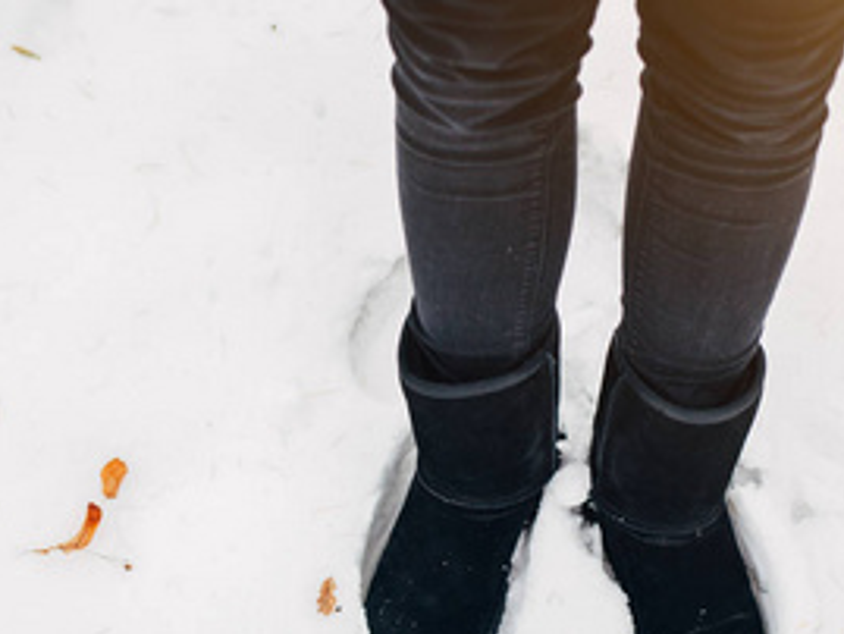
Compared with the point at column 453, row 211, is the suede boot @ column 679, row 535 closer to the camera?
(1) Yes
(2) No

(2) No

How far into the scene is the point at column 710, row 39, counting from the camera?
(1) 1100mm
(2) 323mm
(3) 596mm

(3) 596mm

How much distance separates the camera from the pair of black boots @ column 625, row 503?
(1) 4152mm
(2) 892mm
(3) 414mm
(4) 1925mm

(2) 892mm

At what distance from the camera does the point at column 491, row 149 appear?
(1) 2653mm
(2) 1329mm
(3) 665mm

(3) 665mm

